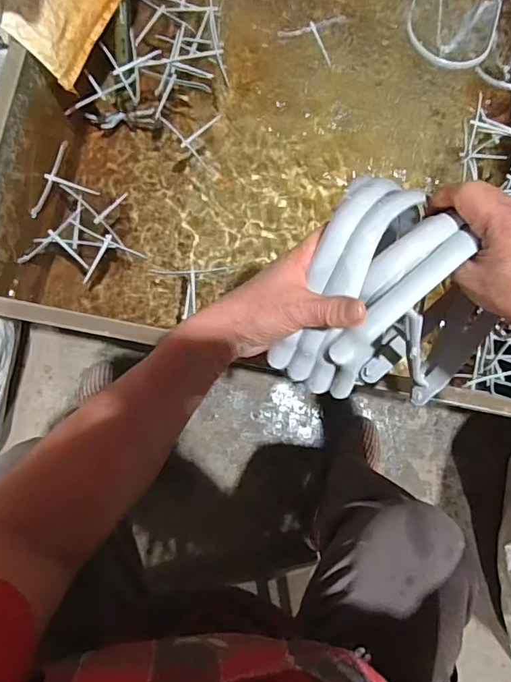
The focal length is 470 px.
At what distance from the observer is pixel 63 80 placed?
24.74 inches

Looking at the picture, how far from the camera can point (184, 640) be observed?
27.6cm

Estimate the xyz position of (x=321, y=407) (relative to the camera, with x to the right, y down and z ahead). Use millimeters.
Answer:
(118, 119, 838)

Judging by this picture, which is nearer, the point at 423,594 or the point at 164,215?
the point at 423,594

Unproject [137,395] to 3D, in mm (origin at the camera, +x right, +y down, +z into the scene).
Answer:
(-80, 37, 329)

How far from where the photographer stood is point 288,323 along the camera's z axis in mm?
329

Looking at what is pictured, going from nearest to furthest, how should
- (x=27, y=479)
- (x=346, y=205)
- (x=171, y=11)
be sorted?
(x=27, y=479), (x=346, y=205), (x=171, y=11)

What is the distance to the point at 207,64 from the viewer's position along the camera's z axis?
29.09 inches

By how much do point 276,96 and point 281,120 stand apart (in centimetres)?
3.7

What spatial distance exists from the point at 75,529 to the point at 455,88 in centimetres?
81.8

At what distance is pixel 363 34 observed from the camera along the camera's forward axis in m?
0.739

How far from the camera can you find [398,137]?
2.409ft

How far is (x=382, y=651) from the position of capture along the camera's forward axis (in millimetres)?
379

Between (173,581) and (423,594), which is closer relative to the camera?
(423,594)

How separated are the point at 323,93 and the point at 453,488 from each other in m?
0.715

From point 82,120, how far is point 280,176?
13.38 inches

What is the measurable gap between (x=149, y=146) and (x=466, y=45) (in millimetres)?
560

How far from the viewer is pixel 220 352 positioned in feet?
1.131

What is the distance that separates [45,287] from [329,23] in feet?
2.044

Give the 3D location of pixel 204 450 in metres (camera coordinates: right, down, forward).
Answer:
(-0.088, 0.190, 0.829)

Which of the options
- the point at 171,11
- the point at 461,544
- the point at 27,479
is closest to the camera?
the point at 27,479

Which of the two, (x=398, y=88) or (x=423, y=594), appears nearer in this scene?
(x=423, y=594)

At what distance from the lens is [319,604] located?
413 millimetres
